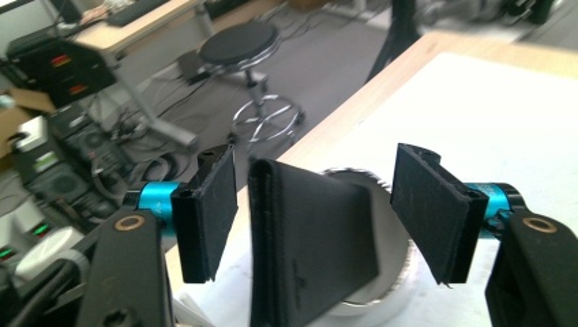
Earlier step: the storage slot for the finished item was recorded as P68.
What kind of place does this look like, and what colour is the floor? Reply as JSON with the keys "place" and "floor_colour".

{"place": "lab or workshop", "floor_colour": "grey"}

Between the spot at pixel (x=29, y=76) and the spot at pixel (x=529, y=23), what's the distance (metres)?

Around 3.36 meters

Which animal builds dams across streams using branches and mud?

The beaver.

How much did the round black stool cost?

The photo can't show what the stool cost, so I can't tell.

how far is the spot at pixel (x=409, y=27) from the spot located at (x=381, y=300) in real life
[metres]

Around 1.41 meters

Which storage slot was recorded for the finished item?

Slot P68.

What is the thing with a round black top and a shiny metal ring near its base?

It is a stool.

